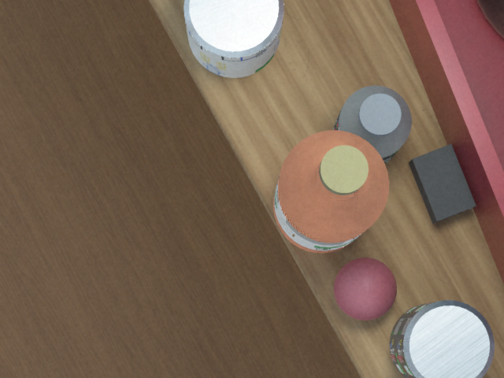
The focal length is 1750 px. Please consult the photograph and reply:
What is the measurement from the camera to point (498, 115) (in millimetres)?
1394

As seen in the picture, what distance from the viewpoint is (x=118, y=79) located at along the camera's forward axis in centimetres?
215.6

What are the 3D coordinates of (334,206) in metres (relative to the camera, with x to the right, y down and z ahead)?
(0.054, 0.012, 1.158)

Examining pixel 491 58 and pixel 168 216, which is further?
pixel 168 216

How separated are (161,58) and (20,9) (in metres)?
0.184

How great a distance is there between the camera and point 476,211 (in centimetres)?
138.1

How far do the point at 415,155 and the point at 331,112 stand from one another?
75 millimetres

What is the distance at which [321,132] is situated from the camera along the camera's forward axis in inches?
47.43

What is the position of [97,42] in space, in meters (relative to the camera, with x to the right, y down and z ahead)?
(-0.191, -0.181, 2.160)

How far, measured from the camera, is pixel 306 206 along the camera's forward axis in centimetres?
117.6

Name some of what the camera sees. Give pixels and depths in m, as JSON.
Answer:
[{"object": "bottle", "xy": [330, 190], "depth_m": 1.102}, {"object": "block", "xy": [442, 183], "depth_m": 1.361}]

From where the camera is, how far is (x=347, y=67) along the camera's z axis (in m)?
1.399

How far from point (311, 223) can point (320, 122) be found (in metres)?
0.222

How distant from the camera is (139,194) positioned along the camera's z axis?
214.5 cm

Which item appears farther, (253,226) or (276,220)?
(253,226)

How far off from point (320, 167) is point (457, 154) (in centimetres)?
30.0

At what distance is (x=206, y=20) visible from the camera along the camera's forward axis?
1.290 meters

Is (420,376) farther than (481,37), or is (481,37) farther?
(481,37)
